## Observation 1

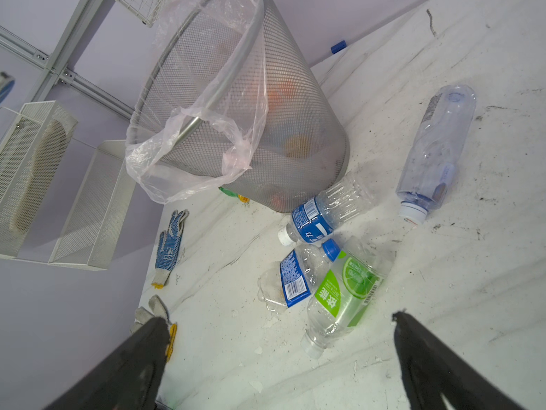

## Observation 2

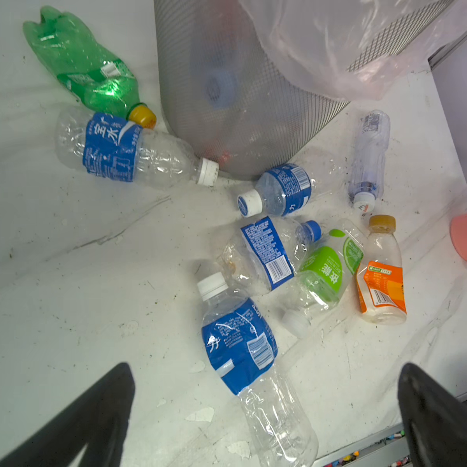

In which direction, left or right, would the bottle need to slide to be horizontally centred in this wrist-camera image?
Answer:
right
